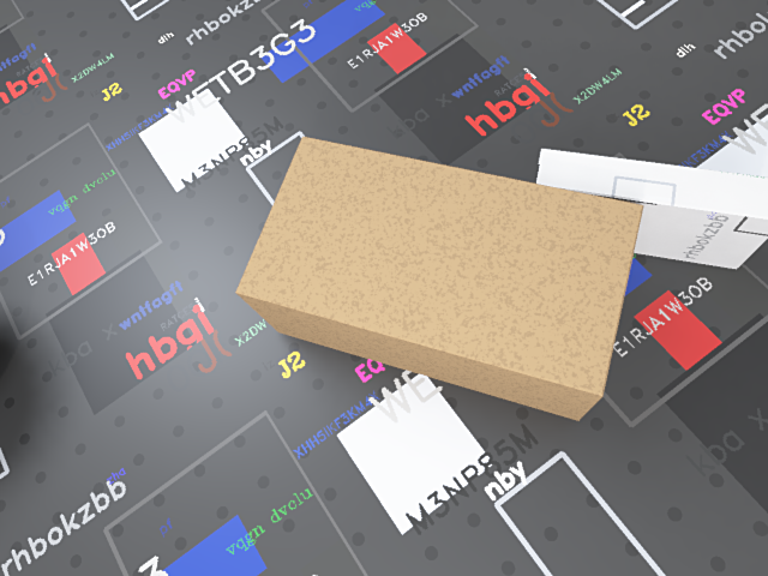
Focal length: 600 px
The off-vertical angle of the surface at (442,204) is 90 degrees.
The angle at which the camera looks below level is 67 degrees.
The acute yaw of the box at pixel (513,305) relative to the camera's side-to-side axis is 19 degrees.
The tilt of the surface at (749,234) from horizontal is 90 degrees.
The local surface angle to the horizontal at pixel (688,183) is 0 degrees.
